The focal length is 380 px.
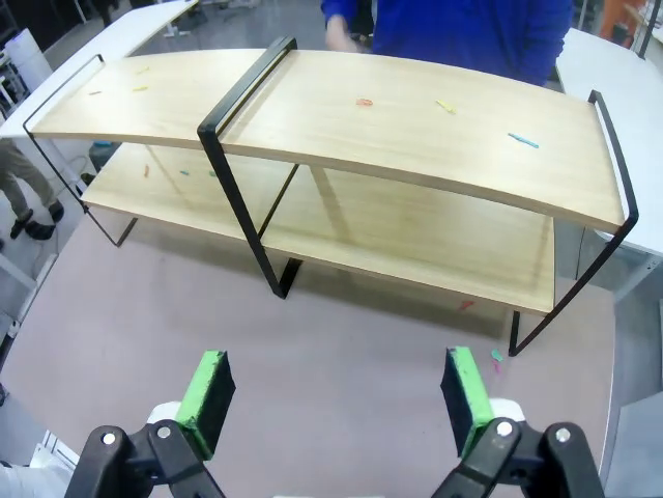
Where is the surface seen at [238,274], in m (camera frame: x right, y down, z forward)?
(-0.170, 0.032, 0.669)

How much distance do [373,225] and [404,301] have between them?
172mm

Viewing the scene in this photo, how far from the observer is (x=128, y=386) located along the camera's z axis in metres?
0.570

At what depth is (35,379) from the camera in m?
0.582

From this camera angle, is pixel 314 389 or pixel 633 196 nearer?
pixel 633 196

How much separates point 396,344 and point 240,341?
25.4 centimetres

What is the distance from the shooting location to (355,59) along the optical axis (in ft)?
1.345

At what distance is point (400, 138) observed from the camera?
33.0cm

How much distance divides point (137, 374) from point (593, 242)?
1.906 meters

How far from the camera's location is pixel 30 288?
1.744 m

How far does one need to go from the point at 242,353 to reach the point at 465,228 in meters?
0.394

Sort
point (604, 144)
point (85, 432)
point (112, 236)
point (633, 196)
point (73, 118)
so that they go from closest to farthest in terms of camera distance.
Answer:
point (633, 196) → point (604, 144) → point (73, 118) → point (85, 432) → point (112, 236)

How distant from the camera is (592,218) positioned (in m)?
0.268

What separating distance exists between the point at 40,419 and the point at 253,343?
49.4 cm

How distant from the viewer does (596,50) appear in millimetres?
1042

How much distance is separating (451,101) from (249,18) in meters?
3.986

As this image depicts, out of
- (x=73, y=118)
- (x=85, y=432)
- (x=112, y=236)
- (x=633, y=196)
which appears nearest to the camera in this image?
(x=633, y=196)

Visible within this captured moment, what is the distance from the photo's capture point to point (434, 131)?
33.1cm

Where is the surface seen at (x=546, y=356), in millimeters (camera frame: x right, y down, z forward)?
(349, 162, 527)

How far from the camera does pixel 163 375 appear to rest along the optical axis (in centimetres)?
57.8

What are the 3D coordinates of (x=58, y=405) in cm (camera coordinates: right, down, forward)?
(-53.5, 29.0, 55.3)

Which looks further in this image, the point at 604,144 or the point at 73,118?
the point at 73,118

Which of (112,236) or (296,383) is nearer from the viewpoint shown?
(296,383)
